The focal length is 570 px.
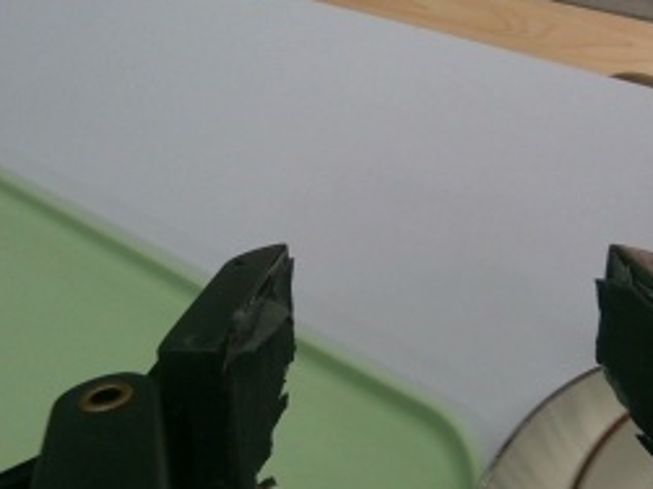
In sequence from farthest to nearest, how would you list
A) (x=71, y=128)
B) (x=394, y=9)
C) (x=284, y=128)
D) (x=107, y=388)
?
(x=394, y=9), (x=71, y=128), (x=284, y=128), (x=107, y=388)

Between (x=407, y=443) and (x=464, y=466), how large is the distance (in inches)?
0.94

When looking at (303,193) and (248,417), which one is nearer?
(248,417)

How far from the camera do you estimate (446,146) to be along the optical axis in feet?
1.01

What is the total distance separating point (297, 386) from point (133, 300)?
3.79 inches

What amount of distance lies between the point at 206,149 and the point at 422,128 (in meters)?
0.13

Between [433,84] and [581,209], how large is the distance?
4.98 inches

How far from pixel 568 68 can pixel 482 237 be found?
0.456ft

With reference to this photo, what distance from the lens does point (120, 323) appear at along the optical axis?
0.27m

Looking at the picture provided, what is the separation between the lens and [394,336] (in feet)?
0.80

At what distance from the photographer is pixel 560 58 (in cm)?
36.7

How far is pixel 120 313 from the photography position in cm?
27.8

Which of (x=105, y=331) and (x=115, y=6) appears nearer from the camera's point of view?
(x=105, y=331)

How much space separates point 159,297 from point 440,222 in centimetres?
13.9

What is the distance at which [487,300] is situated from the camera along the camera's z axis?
246mm

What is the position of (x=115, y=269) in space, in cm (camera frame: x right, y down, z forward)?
(-10.3, 1.3, 29.6)

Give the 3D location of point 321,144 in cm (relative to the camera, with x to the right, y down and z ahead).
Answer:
(-0.2, -5.7, 32.8)

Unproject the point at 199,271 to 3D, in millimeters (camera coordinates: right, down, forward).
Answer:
(-61, 14, 288)

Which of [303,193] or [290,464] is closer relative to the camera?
[290,464]

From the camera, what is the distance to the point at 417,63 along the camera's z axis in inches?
14.07

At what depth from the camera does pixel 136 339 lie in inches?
10.52

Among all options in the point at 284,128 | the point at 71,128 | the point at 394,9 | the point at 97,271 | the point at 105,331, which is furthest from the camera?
the point at 394,9

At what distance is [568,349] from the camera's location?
22.4 cm
